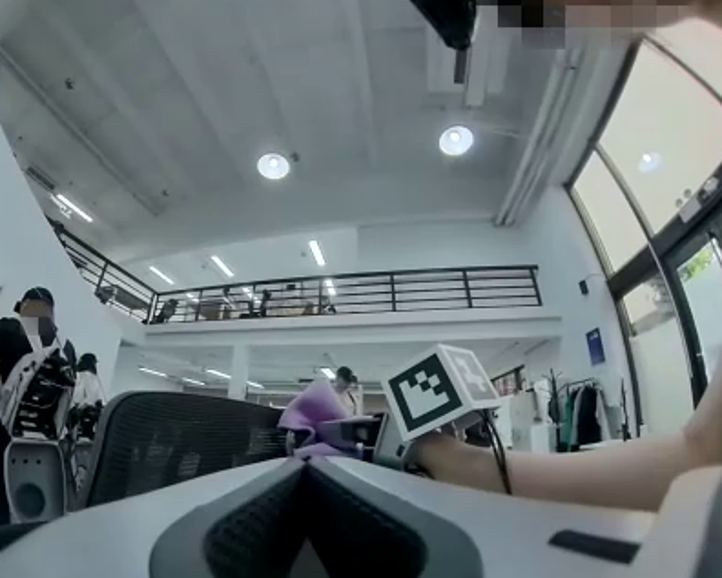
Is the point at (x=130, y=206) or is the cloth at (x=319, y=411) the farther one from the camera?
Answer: point at (x=130, y=206)
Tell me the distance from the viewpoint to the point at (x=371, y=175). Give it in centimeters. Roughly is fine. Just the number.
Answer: 506
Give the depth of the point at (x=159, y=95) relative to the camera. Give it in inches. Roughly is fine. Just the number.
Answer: 126
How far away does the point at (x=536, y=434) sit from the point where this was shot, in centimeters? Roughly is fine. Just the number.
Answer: 338
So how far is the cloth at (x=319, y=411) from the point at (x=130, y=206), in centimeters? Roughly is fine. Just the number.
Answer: 680
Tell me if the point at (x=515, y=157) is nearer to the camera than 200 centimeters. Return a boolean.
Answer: false
